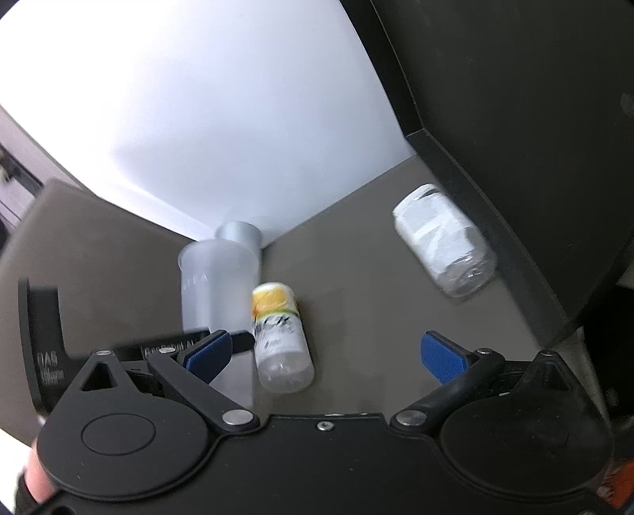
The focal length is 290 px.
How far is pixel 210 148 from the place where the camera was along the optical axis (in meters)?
0.395

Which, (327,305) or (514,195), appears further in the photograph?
(327,305)

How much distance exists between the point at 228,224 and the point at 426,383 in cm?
38.2

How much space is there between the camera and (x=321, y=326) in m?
0.350

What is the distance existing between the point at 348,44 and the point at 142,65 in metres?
0.276

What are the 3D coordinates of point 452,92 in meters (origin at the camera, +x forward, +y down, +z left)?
(0.236, -0.170, -0.124)

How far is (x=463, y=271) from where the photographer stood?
235 millimetres

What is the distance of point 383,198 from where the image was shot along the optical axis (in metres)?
0.396

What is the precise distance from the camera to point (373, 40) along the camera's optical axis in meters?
0.286

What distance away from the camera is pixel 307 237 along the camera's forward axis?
44.9 cm

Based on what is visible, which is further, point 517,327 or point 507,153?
point 517,327

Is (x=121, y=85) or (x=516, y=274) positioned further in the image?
(x=121, y=85)

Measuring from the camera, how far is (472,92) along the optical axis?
20.1 cm

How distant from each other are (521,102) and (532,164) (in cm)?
4.8

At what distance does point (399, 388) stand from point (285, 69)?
0.391m

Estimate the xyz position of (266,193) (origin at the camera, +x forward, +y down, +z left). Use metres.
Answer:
(0.472, -0.118, 0.099)

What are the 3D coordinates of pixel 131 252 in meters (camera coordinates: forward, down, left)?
(0.382, -0.019, 0.298)

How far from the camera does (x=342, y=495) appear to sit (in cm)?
3.7

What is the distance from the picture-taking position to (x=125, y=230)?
389 millimetres

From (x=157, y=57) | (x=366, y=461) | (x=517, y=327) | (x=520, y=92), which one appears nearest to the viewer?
(x=366, y=461)

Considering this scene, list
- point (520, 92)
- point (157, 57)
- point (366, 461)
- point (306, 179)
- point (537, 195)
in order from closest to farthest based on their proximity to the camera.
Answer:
point (366, 461), point (520, 92), point (537, 195), point (157, 57), point (306, 179)

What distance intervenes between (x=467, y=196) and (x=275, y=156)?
0.277 m

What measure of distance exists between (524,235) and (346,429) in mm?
262
